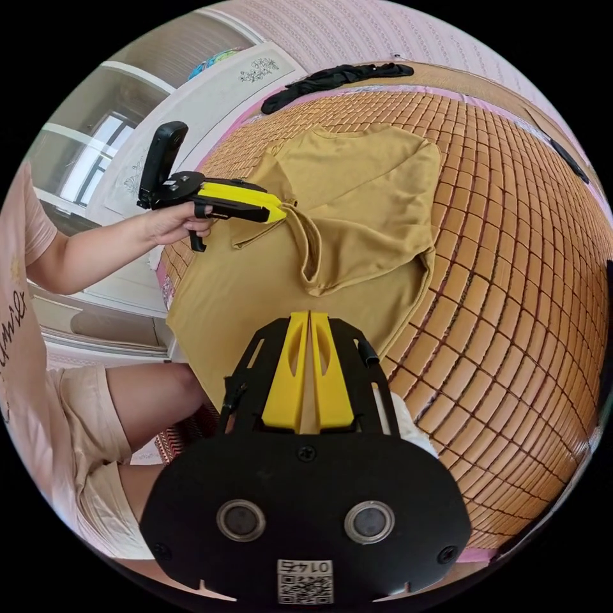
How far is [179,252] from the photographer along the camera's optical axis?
0.479 m

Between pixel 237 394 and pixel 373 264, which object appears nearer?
pixel 237 394

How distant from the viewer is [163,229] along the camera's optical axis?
0.170m

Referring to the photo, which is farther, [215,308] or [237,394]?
[215,308]

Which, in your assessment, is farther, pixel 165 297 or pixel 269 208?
pixel 165 297

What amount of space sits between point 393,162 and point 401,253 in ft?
0.585

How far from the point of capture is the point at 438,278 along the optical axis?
15.5 centimetres

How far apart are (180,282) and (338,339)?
481 millimetres

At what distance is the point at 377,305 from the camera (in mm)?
175

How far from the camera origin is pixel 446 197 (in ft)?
0.524

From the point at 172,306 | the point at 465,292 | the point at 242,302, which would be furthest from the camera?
the point at 172,306

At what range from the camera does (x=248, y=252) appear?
0.285 m

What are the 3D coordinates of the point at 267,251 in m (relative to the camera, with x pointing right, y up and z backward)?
(-0.063, 0.095, -0.264)

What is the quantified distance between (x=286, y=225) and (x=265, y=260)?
64 millimetres

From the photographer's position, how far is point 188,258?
0.420 m

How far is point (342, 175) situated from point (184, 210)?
0.781 feet

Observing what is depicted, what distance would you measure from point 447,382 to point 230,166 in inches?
30.96

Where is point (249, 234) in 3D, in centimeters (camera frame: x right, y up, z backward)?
(-10.5, 14.1, -29.3)

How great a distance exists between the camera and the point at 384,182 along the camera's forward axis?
0.203 meters

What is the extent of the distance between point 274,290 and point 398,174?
0.815 ft

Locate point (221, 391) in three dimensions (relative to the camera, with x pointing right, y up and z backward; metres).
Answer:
(-0.144, -0.129, -0.262)

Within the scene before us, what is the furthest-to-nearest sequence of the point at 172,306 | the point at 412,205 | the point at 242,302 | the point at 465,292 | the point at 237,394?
the point at 172,306, the point at 242,302, the point at 412,205, the point at 465,292, the point at 237,394

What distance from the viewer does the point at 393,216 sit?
18.8cm
